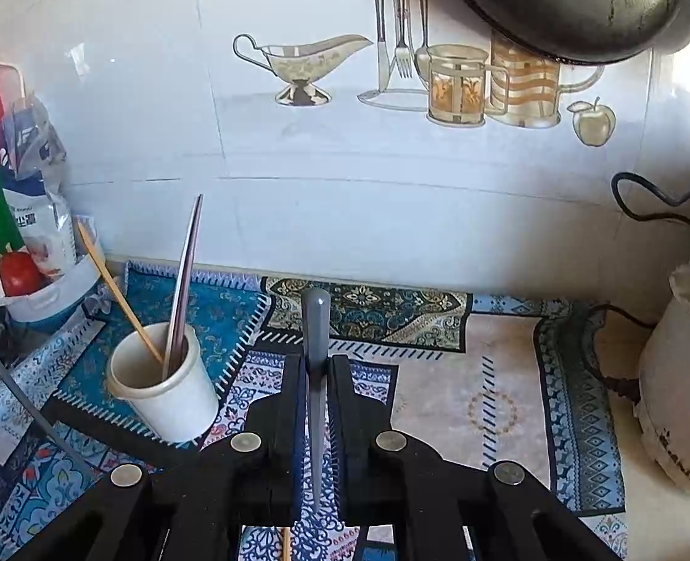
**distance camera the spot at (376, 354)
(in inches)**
Depth: 16.8 in.

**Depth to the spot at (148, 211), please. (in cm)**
46.7 cm or so.

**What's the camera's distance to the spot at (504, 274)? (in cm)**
I'd say 40.8 cm.

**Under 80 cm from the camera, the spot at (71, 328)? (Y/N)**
Y

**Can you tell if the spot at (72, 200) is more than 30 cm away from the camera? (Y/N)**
Y

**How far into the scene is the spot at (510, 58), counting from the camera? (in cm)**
Depth: 27.2 cm.

